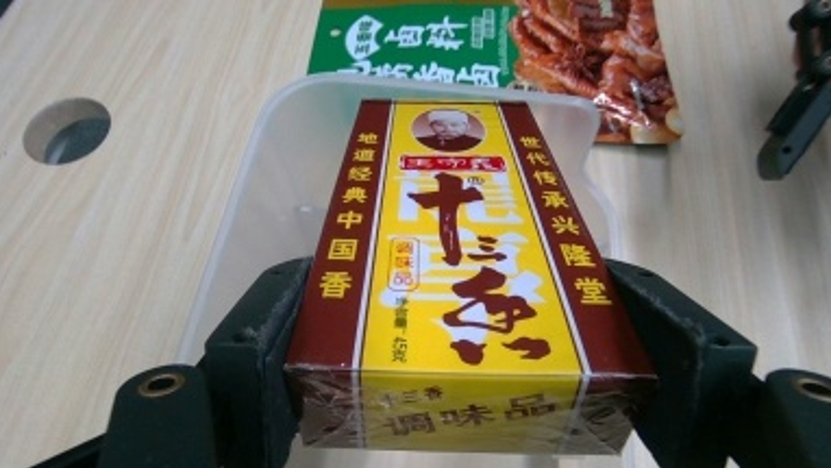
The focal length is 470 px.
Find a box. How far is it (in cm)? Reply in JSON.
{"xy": [466, 351], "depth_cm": 7.5}
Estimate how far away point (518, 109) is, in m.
0.171
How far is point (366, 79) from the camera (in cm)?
18.0
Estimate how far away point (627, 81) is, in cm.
29.1
